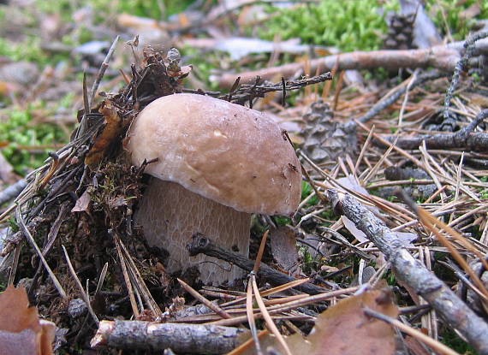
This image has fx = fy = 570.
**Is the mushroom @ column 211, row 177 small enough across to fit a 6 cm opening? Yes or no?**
No.

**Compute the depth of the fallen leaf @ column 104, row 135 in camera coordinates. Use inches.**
Around 10.1 in.

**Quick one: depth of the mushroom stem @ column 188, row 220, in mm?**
Around 264 mm.

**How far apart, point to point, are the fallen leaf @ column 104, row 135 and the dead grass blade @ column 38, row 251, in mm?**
Around 58 mm.

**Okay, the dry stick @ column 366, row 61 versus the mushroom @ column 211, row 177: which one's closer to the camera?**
The mushroom.

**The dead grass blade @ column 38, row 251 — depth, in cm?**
Around 24.5 cm.

